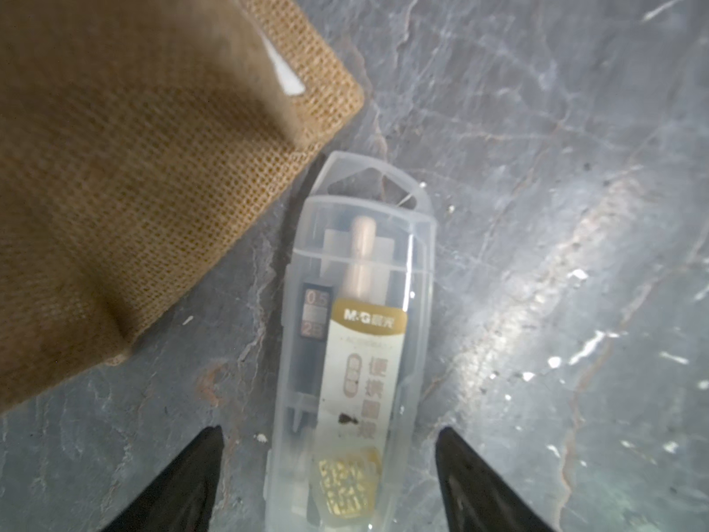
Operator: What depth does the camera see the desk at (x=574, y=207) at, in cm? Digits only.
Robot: 9.7
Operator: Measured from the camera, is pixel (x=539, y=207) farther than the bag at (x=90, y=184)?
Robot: Yes
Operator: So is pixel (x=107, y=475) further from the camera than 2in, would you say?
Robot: Yes
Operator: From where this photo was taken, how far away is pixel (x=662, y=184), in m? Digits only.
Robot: 0.095
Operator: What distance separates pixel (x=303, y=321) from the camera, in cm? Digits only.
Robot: 8.7
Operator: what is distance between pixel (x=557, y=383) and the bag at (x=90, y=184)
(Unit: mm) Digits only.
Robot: 149
